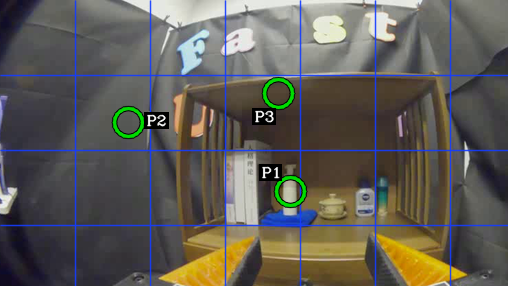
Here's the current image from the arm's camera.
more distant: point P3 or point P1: Point P1.
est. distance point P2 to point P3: 106.8 cm.
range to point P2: 117.6 cm.
